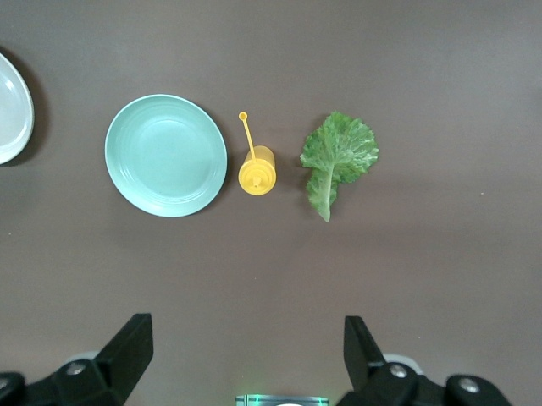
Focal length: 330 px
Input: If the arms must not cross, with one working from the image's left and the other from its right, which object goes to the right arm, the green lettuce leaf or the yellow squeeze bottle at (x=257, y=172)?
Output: the green lettuce leaf
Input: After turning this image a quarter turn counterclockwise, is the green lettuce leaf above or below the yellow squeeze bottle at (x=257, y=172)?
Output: above
